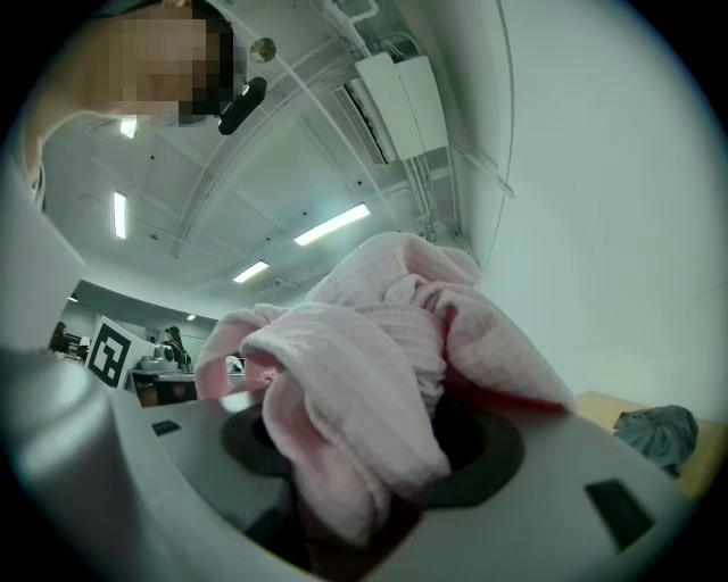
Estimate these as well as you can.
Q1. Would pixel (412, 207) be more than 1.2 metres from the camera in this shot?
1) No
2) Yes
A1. 2

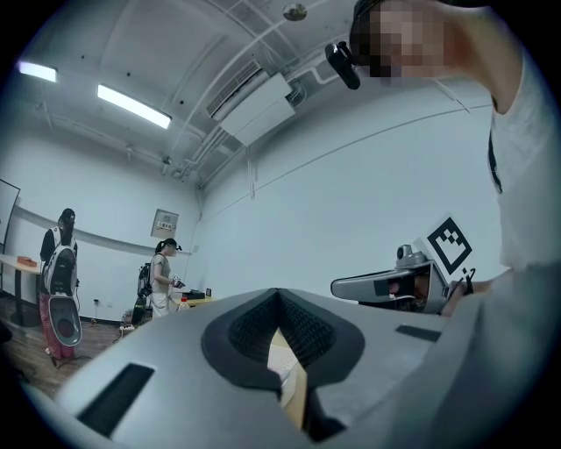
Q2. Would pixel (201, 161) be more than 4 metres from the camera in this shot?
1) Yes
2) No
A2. 2

